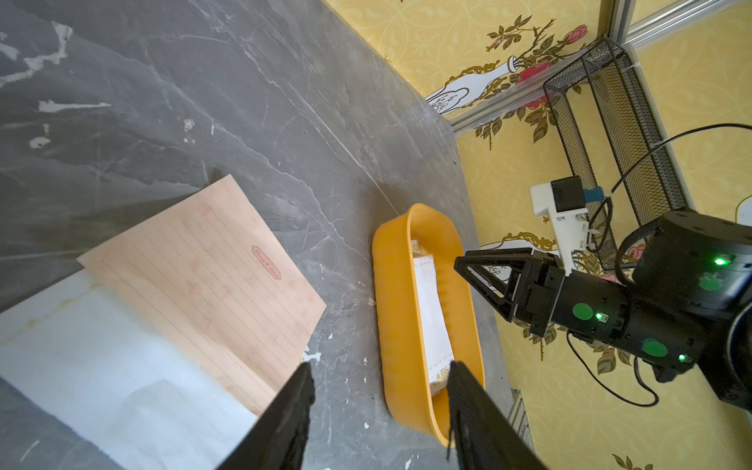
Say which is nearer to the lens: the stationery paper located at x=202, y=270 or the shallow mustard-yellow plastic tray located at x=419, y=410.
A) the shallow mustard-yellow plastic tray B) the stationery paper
B)
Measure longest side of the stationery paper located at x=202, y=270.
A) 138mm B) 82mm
A)
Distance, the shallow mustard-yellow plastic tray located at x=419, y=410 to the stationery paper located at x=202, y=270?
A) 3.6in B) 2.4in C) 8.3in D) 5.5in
C)
